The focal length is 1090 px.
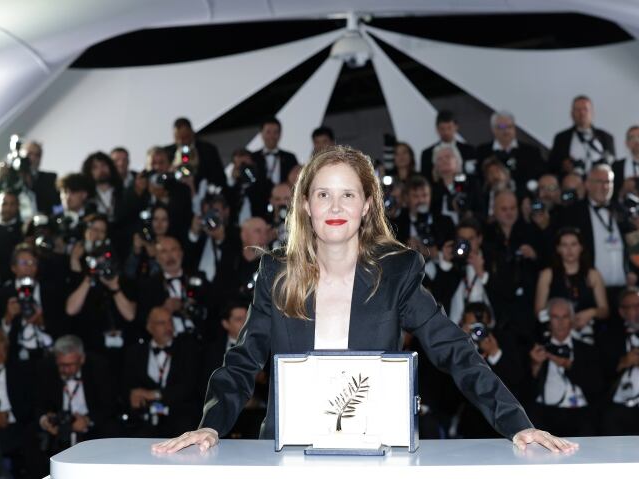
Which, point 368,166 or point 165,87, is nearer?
point 368,166

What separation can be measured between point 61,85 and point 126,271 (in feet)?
5.74

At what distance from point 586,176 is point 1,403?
3.53 metres

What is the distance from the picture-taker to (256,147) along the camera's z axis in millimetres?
7338

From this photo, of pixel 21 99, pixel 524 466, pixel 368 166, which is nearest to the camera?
pixel 524 466

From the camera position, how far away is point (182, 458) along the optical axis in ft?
6.73

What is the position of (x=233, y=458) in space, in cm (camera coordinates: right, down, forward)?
(-16, 41, 203)

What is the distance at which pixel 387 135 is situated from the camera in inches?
286

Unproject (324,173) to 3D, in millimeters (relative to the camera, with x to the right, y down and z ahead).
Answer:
(11, -140, 2313)

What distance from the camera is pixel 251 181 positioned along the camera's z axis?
6470 millimetres

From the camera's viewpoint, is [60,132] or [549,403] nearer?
[549,403]

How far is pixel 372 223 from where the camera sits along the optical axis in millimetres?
2473

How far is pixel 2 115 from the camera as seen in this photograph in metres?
4.28

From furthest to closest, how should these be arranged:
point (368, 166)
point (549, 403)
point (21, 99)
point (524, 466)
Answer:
1. point (549, 403)
2. point (21, 99)
3. point (368, 166)
4. point (524, 466)

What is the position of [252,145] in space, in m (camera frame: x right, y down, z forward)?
(-0.45, -0.64, 7.36)

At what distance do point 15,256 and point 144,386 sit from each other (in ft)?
3.48

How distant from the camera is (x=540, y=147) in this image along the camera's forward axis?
7.05 metres

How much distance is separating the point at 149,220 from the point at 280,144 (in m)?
1.41

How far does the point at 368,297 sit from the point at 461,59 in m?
5.30

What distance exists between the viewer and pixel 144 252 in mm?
6346

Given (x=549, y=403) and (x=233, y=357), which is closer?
(x=233, y=357)

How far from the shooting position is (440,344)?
2.36 metres

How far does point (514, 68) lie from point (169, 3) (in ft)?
10.3
